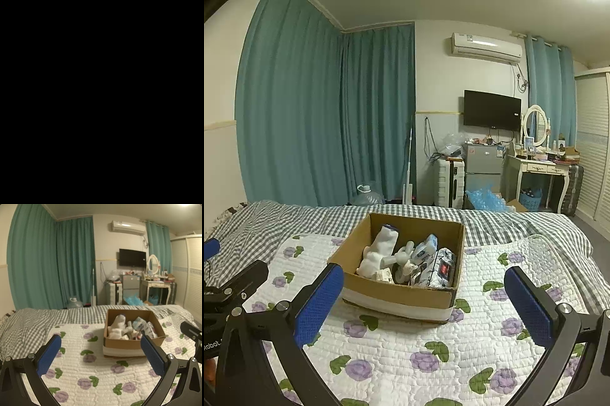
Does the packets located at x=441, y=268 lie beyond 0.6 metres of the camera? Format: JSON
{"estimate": false}
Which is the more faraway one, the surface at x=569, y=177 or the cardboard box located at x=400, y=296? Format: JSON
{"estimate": "surface at x=569, y=177"}
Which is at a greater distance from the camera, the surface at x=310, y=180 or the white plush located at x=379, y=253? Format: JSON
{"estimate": "surface at x=310, y=180"}
